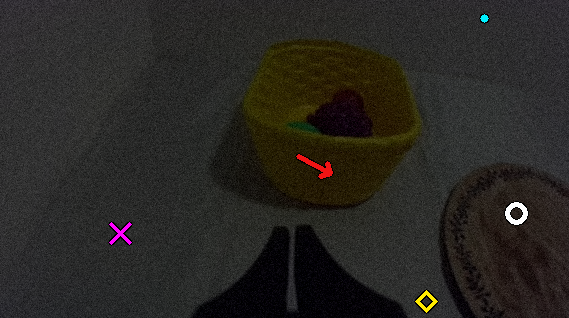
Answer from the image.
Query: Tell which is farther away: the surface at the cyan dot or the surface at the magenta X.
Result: the surface at the cyan dot
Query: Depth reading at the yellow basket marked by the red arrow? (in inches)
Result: 12.6 in
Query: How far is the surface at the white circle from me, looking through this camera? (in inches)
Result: 13.1 in
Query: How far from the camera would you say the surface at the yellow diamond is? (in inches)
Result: 10.7 in
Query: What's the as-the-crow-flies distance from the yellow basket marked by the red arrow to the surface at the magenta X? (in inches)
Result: 9.7 in
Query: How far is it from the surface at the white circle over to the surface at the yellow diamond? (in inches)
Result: 7.2 in
